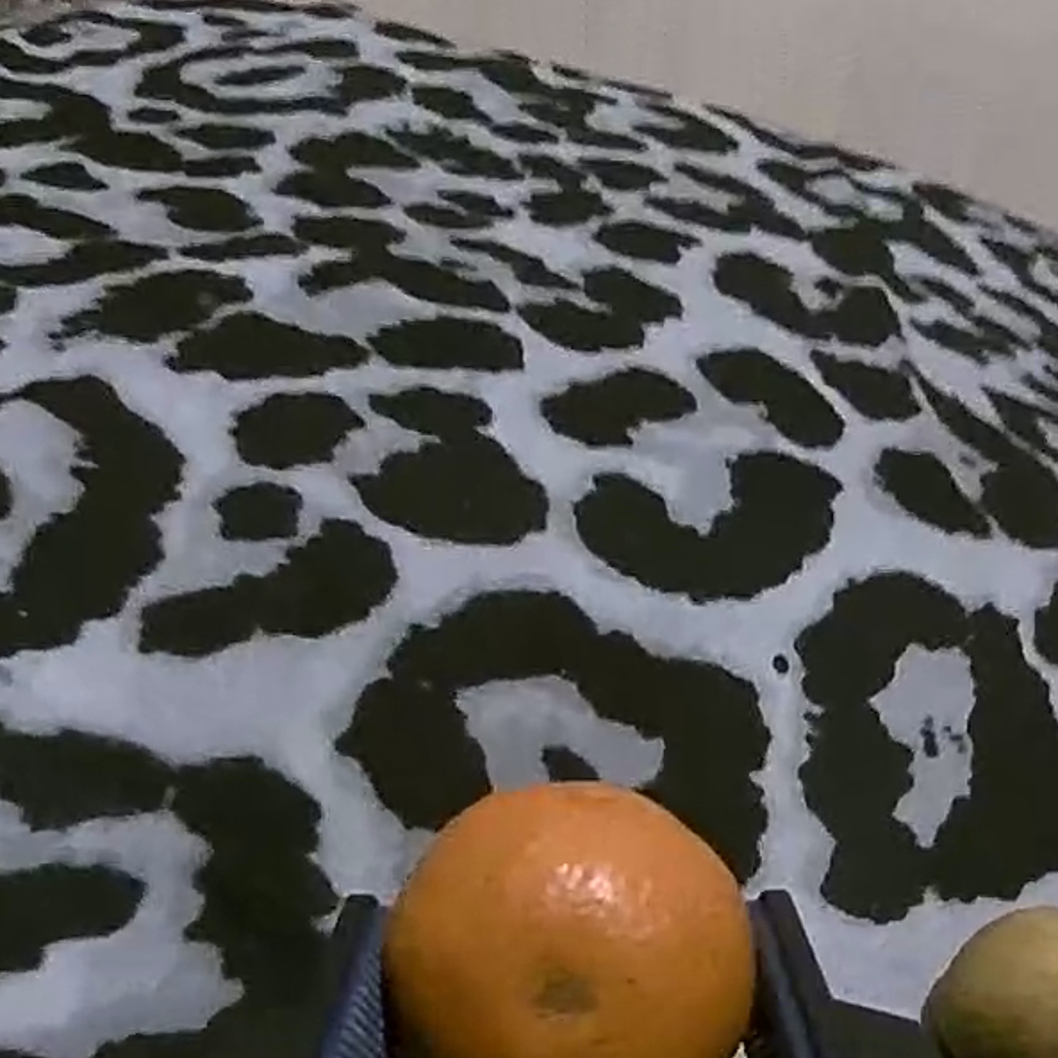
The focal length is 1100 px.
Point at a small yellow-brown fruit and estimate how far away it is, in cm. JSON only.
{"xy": [1021, 992], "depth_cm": 14.3}
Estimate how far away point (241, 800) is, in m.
0.150
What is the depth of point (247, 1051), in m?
0.091
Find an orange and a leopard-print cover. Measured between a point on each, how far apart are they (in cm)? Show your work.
Orange: pixel (571, 966), depth ~ 10.0 cm
Leopard-print cover: pixel (9, 570), depth ~ 16.0 cm
Difference across the image ~ 9.9 cm
Depth difference = 16.0 - 10.0 = 6.0 cm
Distance = sqrt(difference across the image**2 + depth difference**2) = sqrt(9.9**2 + 6.0**2) = 11.6 cm
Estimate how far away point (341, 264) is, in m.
0.248
